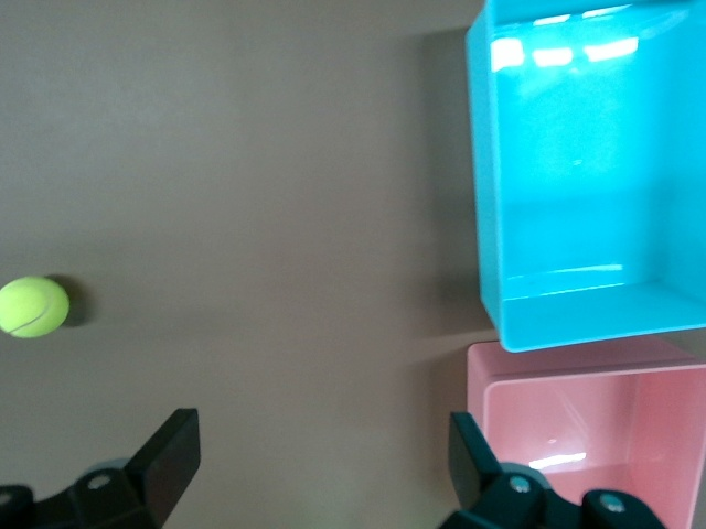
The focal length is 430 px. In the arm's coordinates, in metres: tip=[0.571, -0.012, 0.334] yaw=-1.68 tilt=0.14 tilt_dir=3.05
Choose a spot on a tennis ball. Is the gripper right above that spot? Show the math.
Tennis ball: pixel (33, 302)
Where the gripper would land: (342, 243)
Gap right in the image ~ -0.328 m
Gap up in the image ~ -0.050 m
Image right, in the arm's axes = (cos(yaw), sin(yaw)) = (cos(-1.68), sin(-1.68)) = (-0.109, -0.994)
Image up, in the arm's axes = (-sin(yaw), cos(yaw)) = (0.994, -0.109)
Move = gap right * image right + gap up * image up = -0.328 * (-0.109, -0.994) + (-0.050) * (0.994, -0.109) = (-0.014, 0.331) m
New position = tip + move = (0.571, -0.012) + (-0.014, 0.331) = (0.557, 0.319) m
Length of the move = sqrt((-0.014)**2 + 0.331**2) = 0.331 m
Lined up (within 0.02 m)? 0.331 >= 0.02, so no
